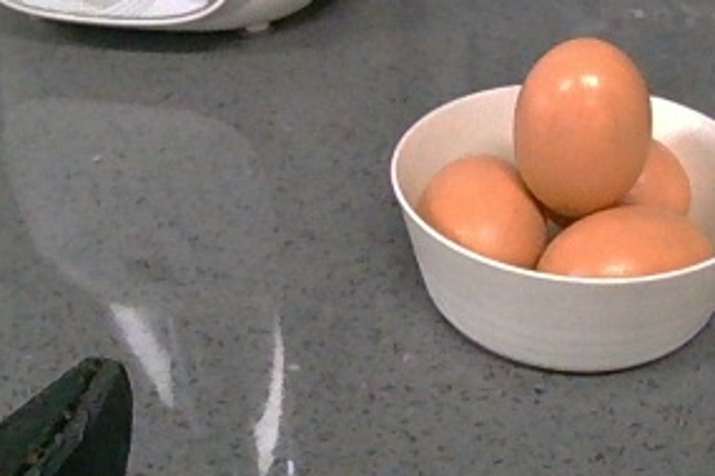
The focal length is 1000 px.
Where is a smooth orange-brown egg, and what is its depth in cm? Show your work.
Pixel: (630, 239)
Edges: (553, 241), (711, 241)
Span in the image = 711 - 553 = 158 px
Physical span: about 4.8 cm
Depth = focal length * physical span / span in the image = 1000 * 4.8 / 158 = 30.4 cm
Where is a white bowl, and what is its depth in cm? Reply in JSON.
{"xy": [560, 324], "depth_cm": 28.2}
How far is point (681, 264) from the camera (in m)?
0.285
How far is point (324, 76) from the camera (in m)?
0.479
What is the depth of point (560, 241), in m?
0.298
